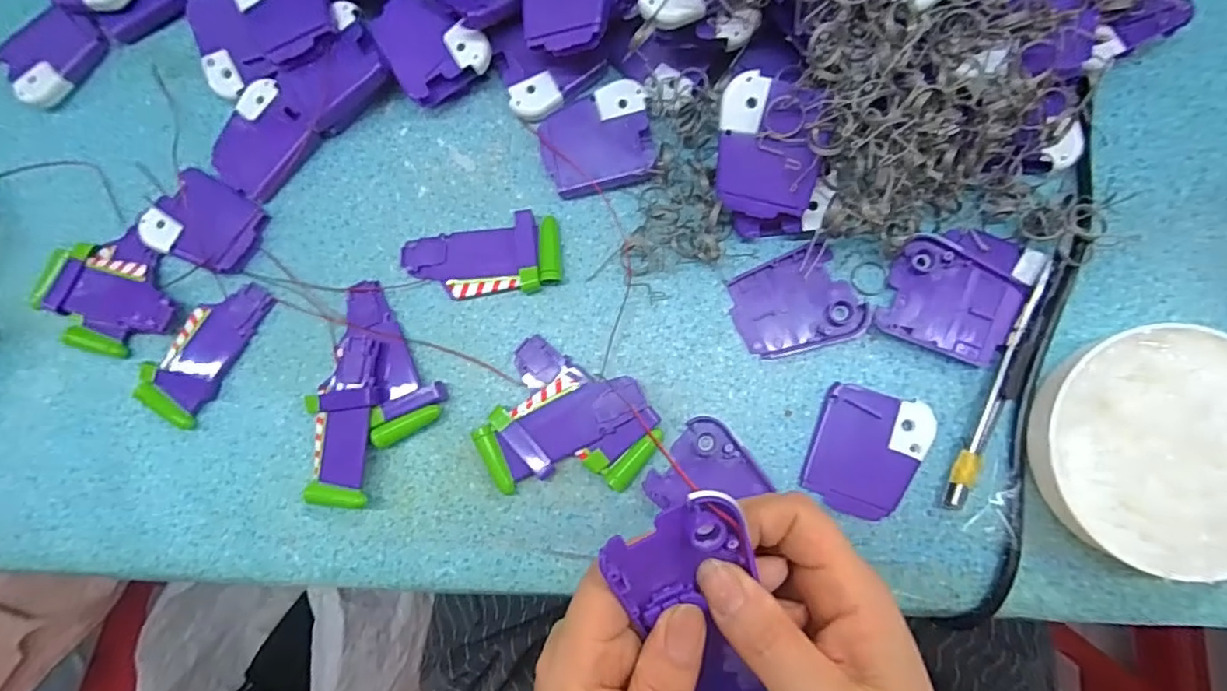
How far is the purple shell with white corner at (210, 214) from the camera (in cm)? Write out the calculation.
Edges: (156, 201), (253, 251)
Actual size ≈ 6.4 cm
Size in the image = √((253 − 156)² + (251 − 201)²) = 109 px
Focal length ≈ 570 px
Depth = focal length × actual size ÷ size in the image = 570 × 6.4 ÷ 109 = 33.5 cm
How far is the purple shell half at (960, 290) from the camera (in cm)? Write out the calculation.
Edges: (891, 264), (1021, 313)
Actual size ≈ 6.9 cm
Size in the image = √((1021 − 891)² + (313 − 264)²) = 139 px
Depth = focal length × actual size ÷ size in the image = 570 × 6.9 ÷ 139 = 28.3 cm
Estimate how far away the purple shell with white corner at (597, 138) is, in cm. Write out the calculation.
Edges: (540, 153), (649, 124)
Actual size ≈ 6.2 cm
Size in the image = √((649 − 540)² + (153 − 124)²) = 113 px
Depth = focal length × actual size ÷ size in the image = 570 × 6.2 ÷ 113 = 31.3 cm
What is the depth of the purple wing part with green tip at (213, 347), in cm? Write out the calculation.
Edges: (252, 283), (160, 417)
Actual size ≈ 9.4 cm
Size in the image = √((252 − 160)² + (417 − 283)²) = 163 px
Depth = focal length × actual size ÷ size in the image = 570 × 9.4 ÷ 163 = 32.9 cm
